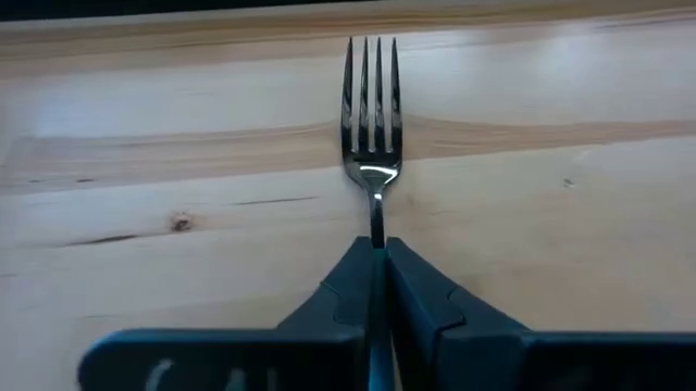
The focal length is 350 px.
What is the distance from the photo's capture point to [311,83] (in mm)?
125

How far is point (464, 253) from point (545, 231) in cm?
2.5

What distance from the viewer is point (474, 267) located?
9.8 cm

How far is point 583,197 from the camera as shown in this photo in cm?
10.5

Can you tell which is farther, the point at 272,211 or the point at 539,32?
the point at 539,32

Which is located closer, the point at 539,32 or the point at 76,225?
the point at 76,225

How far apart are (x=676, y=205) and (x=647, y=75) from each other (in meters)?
0.051

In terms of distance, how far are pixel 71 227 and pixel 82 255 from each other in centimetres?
1.0

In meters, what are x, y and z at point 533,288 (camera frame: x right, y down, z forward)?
(0.050, 0.025, 0.096)

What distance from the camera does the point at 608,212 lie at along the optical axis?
10.3 centimetres

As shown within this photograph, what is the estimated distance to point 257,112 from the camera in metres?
0.120

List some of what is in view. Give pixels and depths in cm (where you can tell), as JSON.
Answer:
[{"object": "metal fork", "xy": [374, 173]}, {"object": "bare wooden table", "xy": [566, 261], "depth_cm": 9.8}]

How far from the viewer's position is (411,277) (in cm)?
7.9

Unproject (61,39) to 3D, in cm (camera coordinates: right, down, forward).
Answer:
(-11.0, -6.1, 13.3)

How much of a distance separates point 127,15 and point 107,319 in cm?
11.7

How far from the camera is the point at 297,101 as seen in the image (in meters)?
0.122

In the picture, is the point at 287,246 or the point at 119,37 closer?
the point at 287,246

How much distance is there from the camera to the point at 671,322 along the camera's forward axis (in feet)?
0.297
